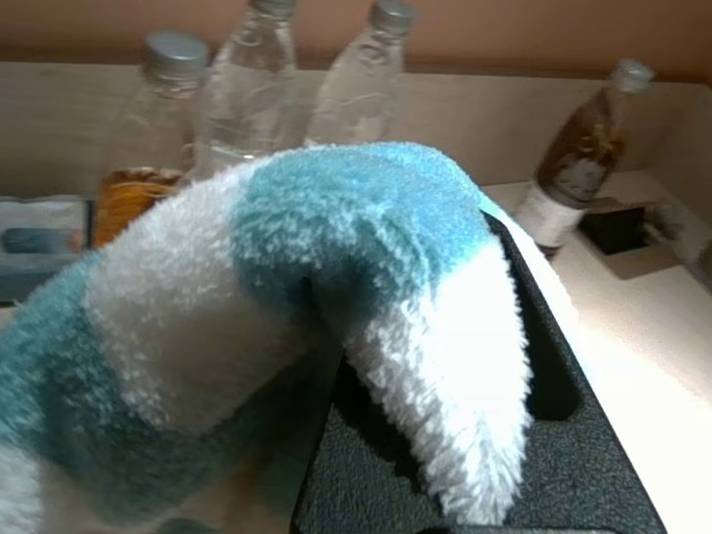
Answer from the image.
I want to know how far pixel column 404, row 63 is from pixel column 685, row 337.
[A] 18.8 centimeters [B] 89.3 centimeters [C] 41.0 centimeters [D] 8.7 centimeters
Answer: C
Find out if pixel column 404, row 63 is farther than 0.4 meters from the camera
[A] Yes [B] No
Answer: A
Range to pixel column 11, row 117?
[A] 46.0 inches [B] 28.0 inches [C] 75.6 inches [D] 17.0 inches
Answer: D
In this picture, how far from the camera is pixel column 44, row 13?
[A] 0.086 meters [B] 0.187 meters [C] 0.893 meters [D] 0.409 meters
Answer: D
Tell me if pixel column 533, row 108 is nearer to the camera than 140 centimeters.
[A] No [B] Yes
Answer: B
